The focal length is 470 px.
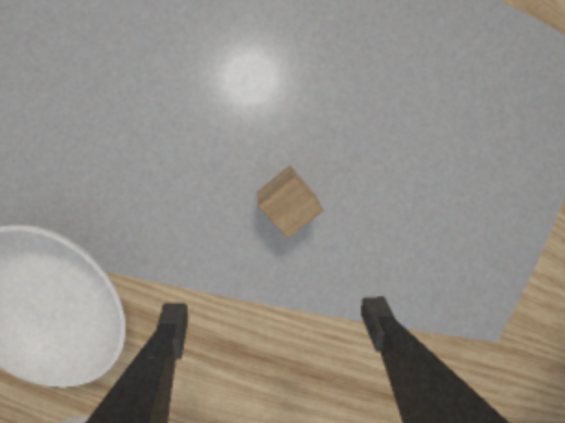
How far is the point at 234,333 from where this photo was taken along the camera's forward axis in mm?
328

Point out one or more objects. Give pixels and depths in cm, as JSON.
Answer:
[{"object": "cube", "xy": [288, 201], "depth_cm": 26.6}, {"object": "bowl", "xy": [39, 306], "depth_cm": 30.2}]

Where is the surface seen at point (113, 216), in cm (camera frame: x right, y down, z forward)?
(-10.9, 0.3, 28.8)

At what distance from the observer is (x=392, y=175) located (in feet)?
0.969

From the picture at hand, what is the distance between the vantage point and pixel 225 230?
0.980 ft

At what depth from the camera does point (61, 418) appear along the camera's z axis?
0.348 metres

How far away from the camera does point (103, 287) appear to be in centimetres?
29.2

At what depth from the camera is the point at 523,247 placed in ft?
1.066

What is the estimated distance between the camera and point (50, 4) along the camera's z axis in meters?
0.237

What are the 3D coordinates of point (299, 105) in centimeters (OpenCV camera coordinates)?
(1.0, -6.3, 27.4)

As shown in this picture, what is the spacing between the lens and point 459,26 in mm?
264
